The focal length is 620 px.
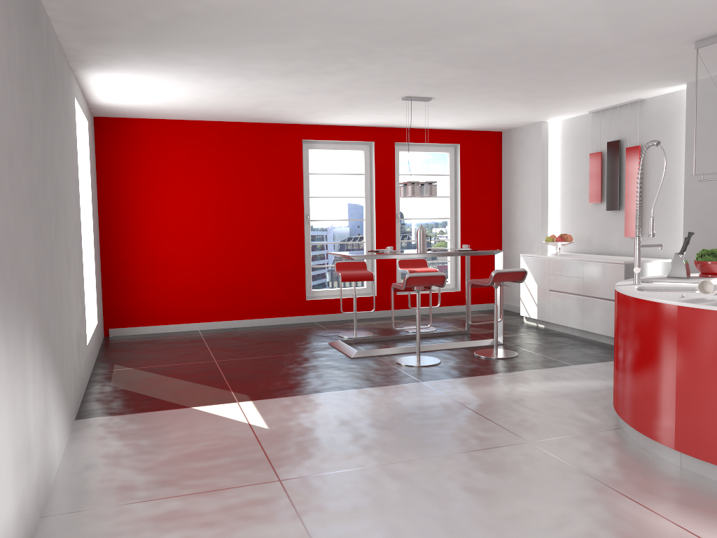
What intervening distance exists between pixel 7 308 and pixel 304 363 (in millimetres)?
3672

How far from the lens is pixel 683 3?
3.74 metres

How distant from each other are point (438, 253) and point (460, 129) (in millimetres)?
3202

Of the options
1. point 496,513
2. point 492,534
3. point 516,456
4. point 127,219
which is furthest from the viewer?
point 127,219

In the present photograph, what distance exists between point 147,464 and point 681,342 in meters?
2.93

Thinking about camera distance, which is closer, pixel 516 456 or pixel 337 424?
pixel 516 456

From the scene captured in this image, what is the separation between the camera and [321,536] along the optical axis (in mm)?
2611

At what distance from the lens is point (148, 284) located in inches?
298

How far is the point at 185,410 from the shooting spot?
4.43 metres

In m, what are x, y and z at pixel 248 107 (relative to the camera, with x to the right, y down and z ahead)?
(-1.21, -1.78, 6.86)

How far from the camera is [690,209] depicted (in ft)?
19.6

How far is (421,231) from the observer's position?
6540 mm

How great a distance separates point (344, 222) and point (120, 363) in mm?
3593

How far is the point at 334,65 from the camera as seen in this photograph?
16.7 ft

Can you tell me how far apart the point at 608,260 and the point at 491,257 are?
8.95ft

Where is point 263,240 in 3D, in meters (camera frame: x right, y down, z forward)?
(-1.22, -0.37, 8.00)

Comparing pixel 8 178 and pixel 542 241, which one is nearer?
pixel 8 178

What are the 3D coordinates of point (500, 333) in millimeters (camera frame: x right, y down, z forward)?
(1505, 680, 6589)

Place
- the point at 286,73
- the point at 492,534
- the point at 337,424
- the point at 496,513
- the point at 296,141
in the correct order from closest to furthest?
the point at 492,534
the point at 496,513
the point at 337,424
the point at 286,73
the point at 296,141

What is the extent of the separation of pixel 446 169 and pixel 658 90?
126 inches

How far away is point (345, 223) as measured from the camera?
8.48 m

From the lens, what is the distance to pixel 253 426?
405 cm

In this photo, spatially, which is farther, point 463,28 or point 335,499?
point 463,28
